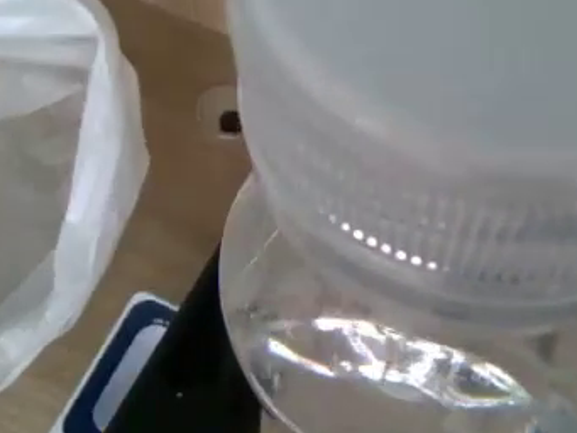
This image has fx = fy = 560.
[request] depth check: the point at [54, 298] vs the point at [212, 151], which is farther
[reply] The point at [212, 151].
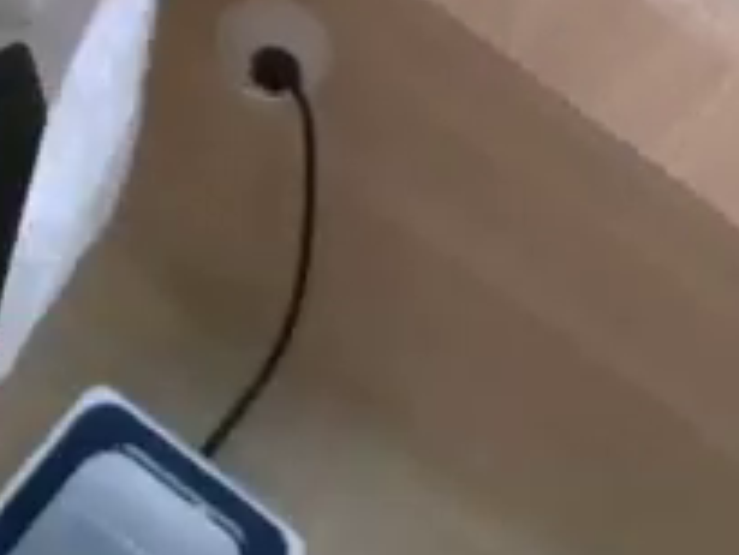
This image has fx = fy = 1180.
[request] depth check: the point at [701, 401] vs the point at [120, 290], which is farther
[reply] The point at [701, 401].
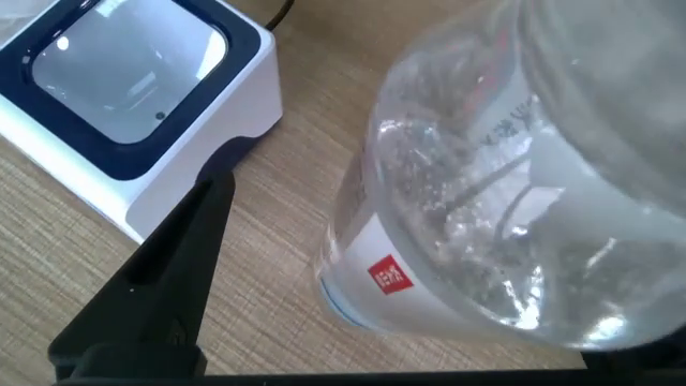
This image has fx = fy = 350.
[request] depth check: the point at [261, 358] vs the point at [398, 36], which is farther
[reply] The point at [398, 36].
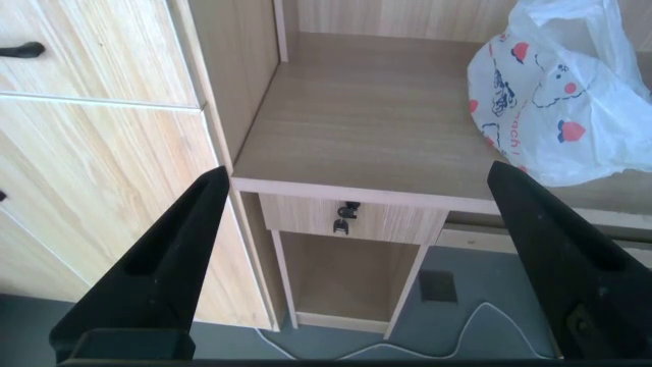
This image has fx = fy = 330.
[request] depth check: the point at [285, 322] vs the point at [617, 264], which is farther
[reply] The point at [285, 322].
